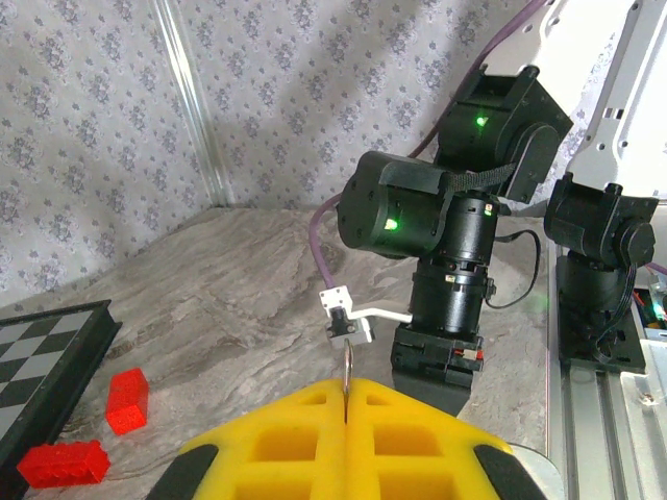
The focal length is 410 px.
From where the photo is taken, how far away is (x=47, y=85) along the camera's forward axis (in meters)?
0.657

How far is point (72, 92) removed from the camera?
693 mm

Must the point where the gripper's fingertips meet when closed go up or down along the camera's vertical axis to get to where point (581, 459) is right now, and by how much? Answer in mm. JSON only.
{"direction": "down", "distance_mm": 126}

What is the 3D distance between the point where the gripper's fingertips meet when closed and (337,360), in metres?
0.364

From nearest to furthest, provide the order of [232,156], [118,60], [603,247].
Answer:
[603,247] → [118,60] → [232,156]

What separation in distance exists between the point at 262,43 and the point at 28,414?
71.7 centimetres

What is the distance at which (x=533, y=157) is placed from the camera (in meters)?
0.272

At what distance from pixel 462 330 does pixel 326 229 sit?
0.478 metres

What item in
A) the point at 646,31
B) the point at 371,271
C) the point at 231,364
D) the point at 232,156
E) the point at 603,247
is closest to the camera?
the point at 646,31

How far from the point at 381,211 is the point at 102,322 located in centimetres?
45.0

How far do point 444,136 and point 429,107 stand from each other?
46.7 cm

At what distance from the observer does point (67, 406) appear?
1.424ft

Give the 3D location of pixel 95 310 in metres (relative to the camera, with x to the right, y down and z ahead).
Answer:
(-0.323, 0.080, 0.539)

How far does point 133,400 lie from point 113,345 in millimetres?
168

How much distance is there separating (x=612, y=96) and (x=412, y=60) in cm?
42.7

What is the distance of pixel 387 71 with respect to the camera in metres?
0.736

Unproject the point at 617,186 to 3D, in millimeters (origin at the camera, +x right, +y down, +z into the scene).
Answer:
(244, -56, 355)

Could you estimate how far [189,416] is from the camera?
40.9 centimetres

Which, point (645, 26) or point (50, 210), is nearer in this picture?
point (645, 26)

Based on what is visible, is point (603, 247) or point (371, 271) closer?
point (603, 247)

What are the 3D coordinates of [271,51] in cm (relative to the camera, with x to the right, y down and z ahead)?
(-13.3, -39.4, 80.3)

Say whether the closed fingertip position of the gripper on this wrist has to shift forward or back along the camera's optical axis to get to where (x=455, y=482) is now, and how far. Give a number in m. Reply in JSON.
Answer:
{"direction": "back", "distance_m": 0.036}

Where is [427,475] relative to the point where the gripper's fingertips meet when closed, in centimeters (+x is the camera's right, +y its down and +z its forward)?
(1.1, -0.3, -3.5)

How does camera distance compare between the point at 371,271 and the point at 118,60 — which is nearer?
the point at 371,271

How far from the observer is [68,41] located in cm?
68.3

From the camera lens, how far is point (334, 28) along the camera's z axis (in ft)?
2.415

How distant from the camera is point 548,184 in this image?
0.709 meters
